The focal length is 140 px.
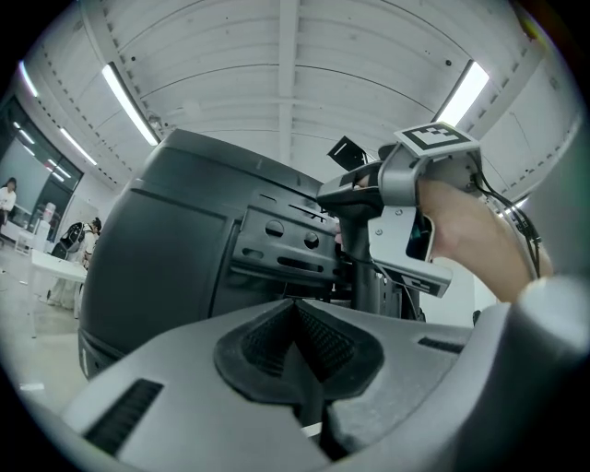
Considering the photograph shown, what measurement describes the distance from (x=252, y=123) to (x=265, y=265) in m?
1.795

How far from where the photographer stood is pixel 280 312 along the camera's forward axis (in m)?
0.093

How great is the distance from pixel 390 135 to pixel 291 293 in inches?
73.18

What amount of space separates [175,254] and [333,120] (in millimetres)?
1704

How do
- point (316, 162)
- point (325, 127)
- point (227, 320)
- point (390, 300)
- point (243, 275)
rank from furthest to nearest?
point (316, 162) → point (325, 127) → point (390, 300) → point (243, 275) → point (227, 320)

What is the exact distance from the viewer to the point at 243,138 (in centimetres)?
152.3

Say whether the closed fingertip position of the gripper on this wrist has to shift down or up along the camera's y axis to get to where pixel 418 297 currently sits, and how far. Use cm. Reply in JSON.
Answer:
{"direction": "down", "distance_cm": 11.0}

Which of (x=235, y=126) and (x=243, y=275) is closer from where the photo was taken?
(x=243, y=275)

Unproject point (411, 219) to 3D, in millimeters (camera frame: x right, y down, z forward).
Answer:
(84, -11, 82)

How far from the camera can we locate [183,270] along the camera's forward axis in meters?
0.200

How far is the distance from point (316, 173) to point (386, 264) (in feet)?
7.090

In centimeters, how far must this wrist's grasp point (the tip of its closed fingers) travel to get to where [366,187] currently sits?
12.2

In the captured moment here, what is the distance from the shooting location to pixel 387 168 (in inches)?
3.64

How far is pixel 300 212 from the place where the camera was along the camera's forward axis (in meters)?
0.244

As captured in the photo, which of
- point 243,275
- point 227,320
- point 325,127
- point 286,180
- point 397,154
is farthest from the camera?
point 325,127

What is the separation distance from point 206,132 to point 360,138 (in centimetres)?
194.1

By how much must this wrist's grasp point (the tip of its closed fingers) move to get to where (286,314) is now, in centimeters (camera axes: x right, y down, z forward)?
(-1.4, 0.8, -1.2)

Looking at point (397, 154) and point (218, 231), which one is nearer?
point (397, 154)

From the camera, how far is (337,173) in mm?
1928

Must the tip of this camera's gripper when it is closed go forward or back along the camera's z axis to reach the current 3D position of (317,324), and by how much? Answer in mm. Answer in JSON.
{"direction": "back", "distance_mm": 29}

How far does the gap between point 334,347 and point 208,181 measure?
35.6 centimetres

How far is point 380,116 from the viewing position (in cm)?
101.3

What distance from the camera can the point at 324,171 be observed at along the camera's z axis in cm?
194.8

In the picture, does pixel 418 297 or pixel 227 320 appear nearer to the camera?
pixel 227 320

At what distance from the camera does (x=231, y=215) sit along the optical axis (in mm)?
273

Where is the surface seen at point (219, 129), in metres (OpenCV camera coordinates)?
(-0.935, -1.326, 1.385)

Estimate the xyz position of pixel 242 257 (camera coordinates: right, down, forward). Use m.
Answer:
(-0.069, 0.031, 0.179)
